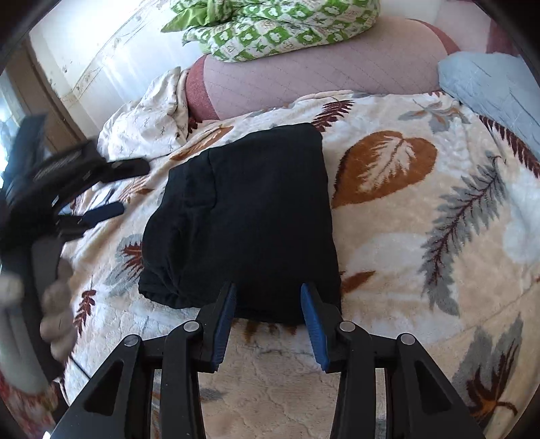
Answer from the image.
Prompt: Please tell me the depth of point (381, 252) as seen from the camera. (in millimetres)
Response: 145 mm

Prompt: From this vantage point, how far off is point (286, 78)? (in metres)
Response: 0.368 m

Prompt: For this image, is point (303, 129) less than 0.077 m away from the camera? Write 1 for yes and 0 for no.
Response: 0

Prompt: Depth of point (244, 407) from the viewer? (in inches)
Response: 4.1 in

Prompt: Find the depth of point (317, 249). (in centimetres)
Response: 12.3 cm

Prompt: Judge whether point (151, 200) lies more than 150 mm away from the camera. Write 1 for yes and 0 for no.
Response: 1

